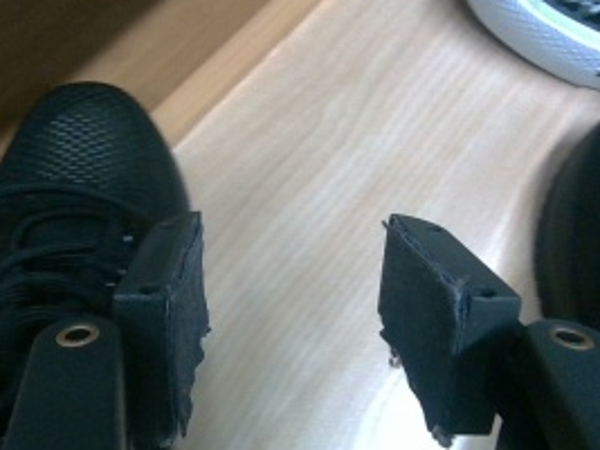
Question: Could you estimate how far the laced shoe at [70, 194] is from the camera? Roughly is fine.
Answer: 0.17 meters

